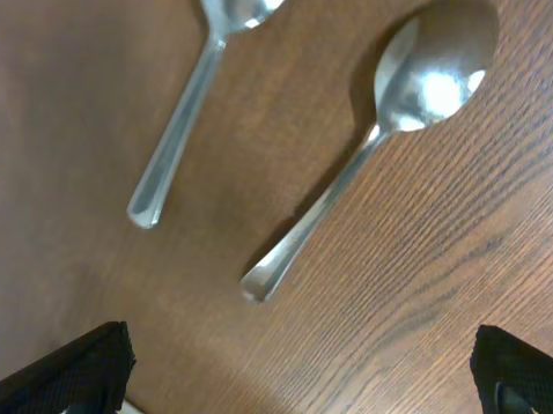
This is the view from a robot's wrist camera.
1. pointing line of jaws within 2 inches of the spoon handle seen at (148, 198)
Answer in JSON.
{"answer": false}
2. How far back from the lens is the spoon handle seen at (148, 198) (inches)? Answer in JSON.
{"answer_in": 8.9}
